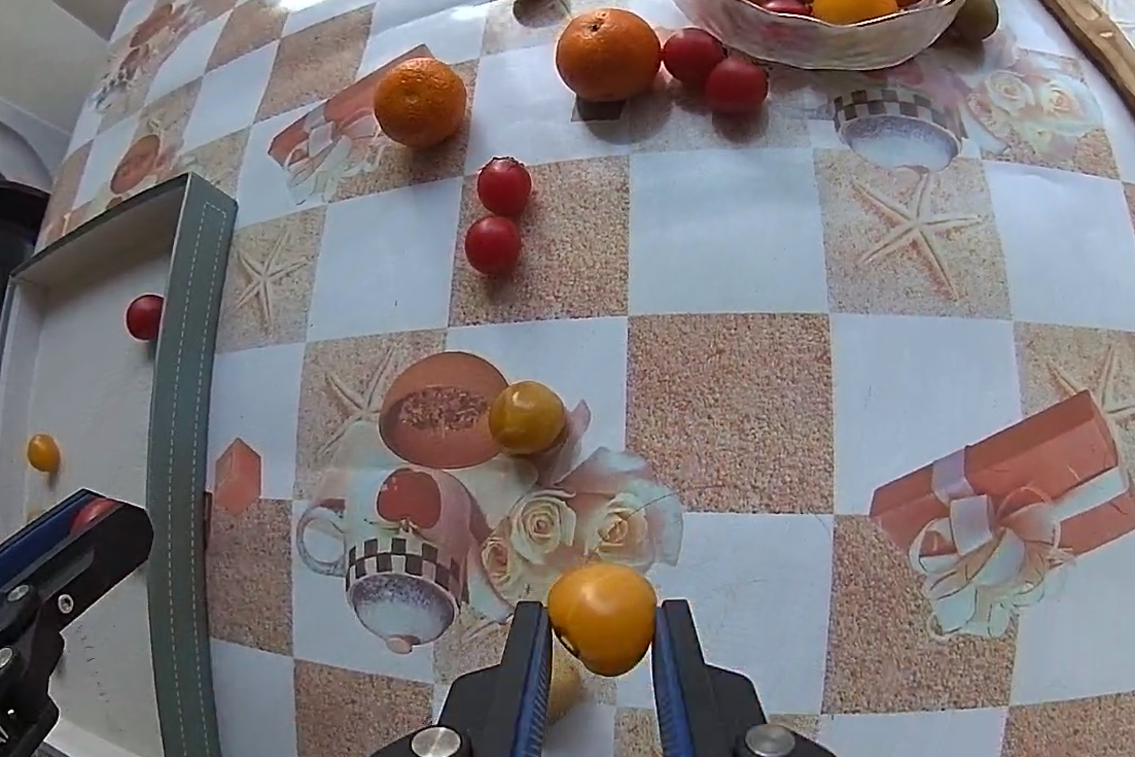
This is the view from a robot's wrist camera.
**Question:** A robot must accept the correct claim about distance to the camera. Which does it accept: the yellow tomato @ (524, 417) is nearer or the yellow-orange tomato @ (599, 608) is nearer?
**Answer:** the yellow-orange tomato is nearer

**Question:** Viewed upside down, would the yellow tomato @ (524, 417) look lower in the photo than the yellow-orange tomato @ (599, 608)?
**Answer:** yes

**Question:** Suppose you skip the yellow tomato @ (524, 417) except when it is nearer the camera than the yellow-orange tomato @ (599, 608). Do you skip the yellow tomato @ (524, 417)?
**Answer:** yes

